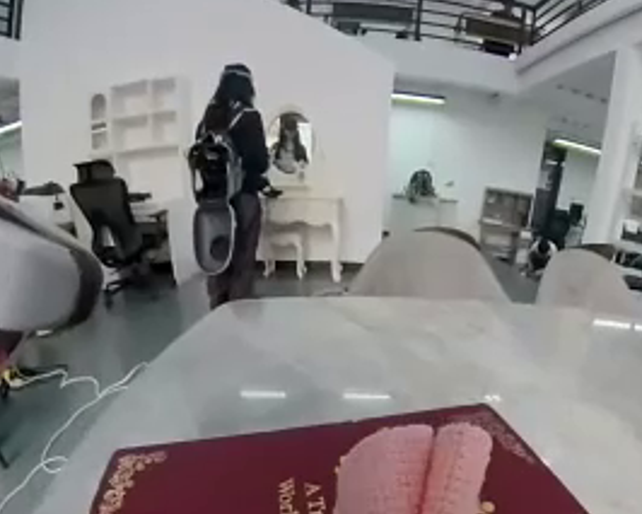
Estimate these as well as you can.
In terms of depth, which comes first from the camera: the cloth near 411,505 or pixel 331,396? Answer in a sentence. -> Pretty sure it's the cloth near 411,505.
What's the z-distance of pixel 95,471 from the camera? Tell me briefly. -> Approximately 0.21 meters.
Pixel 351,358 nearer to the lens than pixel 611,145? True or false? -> true
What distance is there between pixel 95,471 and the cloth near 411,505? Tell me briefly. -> Around 0.24 meters.
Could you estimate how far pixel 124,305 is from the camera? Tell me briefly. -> Around 2.96 meters.
